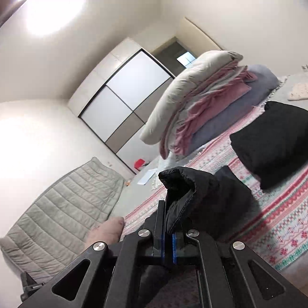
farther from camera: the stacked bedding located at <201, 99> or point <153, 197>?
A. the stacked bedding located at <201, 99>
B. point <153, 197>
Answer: B
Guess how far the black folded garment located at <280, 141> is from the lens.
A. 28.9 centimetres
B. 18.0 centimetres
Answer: A
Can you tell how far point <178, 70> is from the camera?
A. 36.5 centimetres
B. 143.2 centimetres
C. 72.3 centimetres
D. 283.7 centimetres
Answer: D
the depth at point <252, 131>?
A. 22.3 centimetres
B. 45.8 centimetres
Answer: B
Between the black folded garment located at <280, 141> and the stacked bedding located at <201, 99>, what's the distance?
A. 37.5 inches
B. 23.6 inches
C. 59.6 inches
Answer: B
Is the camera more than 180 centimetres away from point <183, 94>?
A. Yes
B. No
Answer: B
